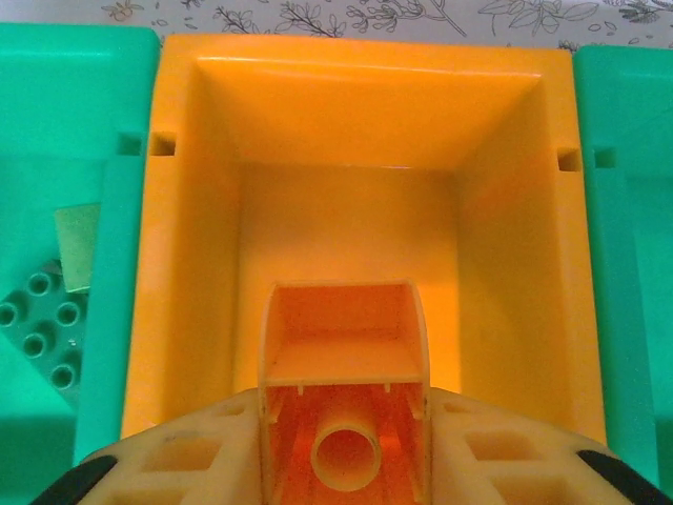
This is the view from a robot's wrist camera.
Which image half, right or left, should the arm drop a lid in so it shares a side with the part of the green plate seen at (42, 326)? Left.
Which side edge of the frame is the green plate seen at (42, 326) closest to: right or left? Left.
